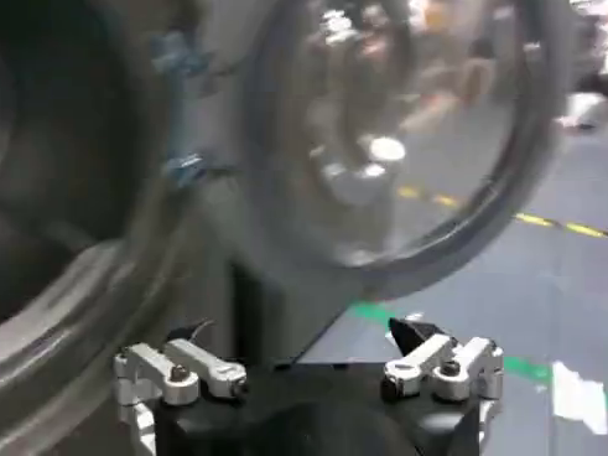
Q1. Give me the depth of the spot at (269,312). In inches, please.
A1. 32.5 inches

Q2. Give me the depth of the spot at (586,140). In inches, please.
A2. 141.8 inches

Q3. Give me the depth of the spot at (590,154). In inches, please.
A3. 121.4 inches

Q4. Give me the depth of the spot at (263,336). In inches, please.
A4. 33.3 inches

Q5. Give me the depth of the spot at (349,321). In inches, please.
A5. 43.7 inches

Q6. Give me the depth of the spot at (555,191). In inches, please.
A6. 87.6 inches

